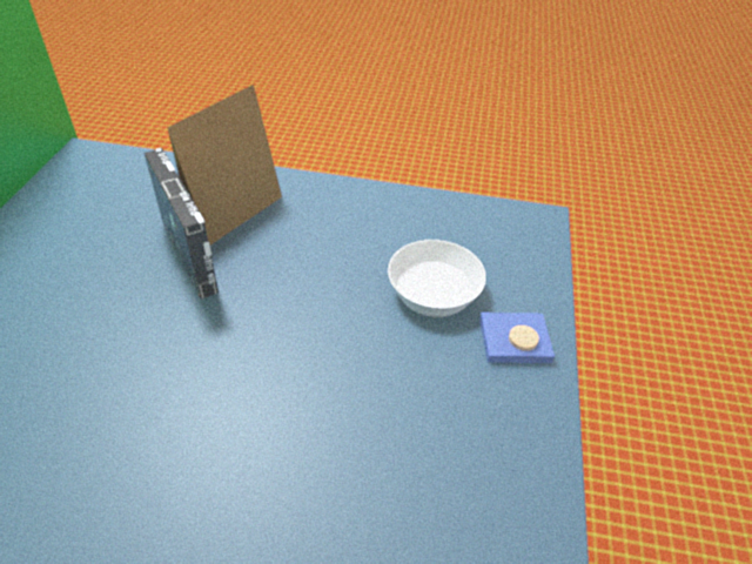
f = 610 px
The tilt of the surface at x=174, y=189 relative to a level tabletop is 0°.
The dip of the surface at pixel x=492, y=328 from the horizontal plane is 0°.
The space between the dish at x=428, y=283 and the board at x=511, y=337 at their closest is 0.6 inches.
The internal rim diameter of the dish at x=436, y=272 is 4.3 inches.
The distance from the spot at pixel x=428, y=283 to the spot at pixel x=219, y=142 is 11.8 inches.
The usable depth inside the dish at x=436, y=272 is 1.0 inches.
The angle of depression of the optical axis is 45°.
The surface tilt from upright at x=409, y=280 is 90°.
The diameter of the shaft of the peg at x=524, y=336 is 1.2 inches.
